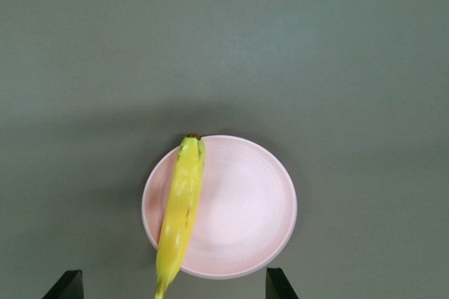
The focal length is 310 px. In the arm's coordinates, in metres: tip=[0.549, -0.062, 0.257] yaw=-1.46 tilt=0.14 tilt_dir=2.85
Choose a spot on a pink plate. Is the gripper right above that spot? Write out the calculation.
Pink plate: pixel (245, 208)
Going straight down, the gripper lands at: (193, 168)
Offset right in the image ≈ 0.067 m
Offset up in the image ≈ -0.065 m
Image right, in the arm's axes = (cos(yaw), sin(yaw)) = (cos(-1.46), sin(-1.46)) = (0.111, -0.994)
Image up, in the arm's axes = (-sin(yaw), cos(yaw)) = (0.994, 0.111)
Move = offset right · image right + offset up · image up = 0.067 · (0.111, -0.994) + (-0.065) · (0.994, 0.111) = (-0.057, -0.074) m
Target = tip + move = (0.549, -0.062) + (-0.057, -0.074) = (0.492, -0.136) m
Length of the move = √((-0.057)² + (-0.074)²) = 0.093 m
Lined up (within 0.02 m)? 0.093 ≥ 0.02, so no
